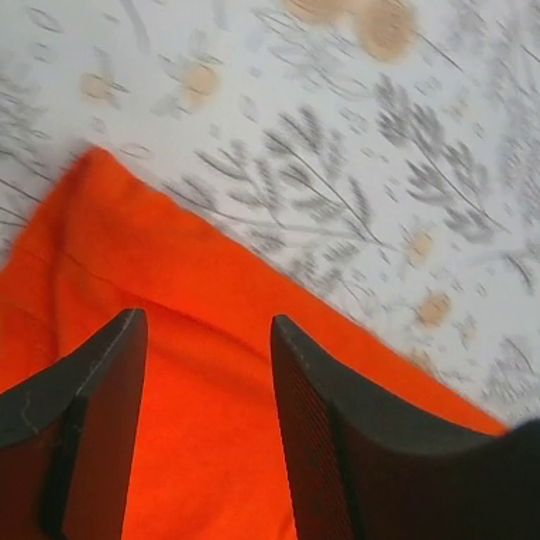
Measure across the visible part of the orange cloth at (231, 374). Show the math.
True size ~ 14.3 cm
Edges: (124, 531), (294, 284)
Apparent size = sqrt((294 - 124)**2 + (531 - 284)**2) = 300 px
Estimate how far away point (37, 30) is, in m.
0.200
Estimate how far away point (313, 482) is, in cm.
8.3
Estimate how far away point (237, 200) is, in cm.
24.0
